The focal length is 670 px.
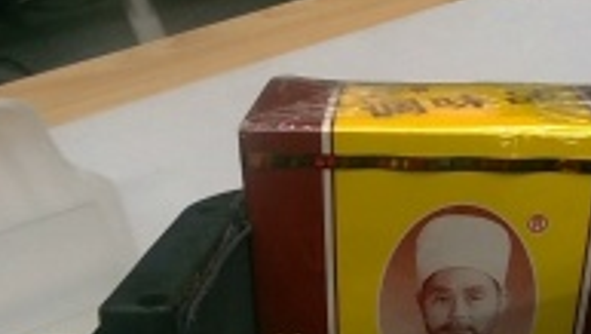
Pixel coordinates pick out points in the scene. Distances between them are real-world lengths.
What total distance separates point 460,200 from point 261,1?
1.627 meters

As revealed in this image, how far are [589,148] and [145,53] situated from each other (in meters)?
0.437

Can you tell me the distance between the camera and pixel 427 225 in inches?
3.32

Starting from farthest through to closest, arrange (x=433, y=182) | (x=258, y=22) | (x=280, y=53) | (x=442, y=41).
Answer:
(x=258, y=22), (x=280, y=53), (x=442, y=41), (x=433, y=182)

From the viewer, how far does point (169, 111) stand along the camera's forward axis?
0.407m

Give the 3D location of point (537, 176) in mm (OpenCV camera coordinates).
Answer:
(30, 1, 80)

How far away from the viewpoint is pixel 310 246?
0.088m

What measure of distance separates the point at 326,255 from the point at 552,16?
414mm

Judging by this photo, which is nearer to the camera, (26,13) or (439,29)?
(439,29)

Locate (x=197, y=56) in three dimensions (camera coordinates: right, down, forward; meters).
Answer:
(-0.065, -0.075, 0.477)

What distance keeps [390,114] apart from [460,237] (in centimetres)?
1.8

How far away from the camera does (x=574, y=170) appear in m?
0.079

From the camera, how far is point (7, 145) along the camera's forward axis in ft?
0.930

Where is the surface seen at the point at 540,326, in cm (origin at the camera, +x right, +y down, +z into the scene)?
(3.4, 2.2, 8.7)

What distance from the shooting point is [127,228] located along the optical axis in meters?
0.277

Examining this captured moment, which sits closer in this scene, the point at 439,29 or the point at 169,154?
the point at 169,154

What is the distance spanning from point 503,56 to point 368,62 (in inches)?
3.41

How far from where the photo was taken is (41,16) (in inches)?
65.86

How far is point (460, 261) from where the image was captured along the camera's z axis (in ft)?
0.280

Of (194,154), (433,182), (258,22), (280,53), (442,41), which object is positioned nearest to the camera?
(433,182)

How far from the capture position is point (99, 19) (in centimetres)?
165.5

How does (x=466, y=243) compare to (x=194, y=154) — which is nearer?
(x=466, y=243)
